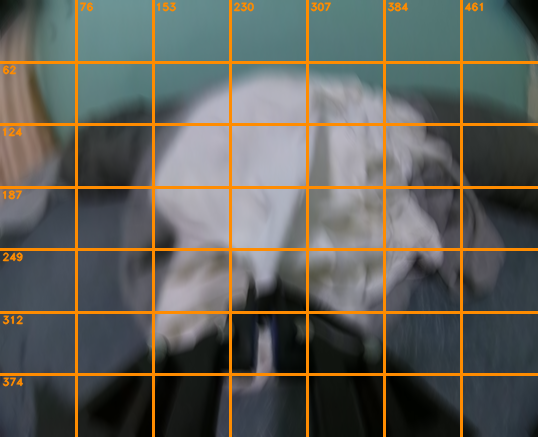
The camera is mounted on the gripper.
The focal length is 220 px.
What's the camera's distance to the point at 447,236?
The point at 447,236 sits about 8.0 inches away.

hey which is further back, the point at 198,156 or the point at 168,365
Farther: the point at 198,156

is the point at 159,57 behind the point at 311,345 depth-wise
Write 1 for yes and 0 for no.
1

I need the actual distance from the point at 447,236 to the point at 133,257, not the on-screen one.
It comes to 15.7 inches.

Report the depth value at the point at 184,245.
It's about 8.1 inches away.

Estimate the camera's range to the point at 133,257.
9.3 inches or so.

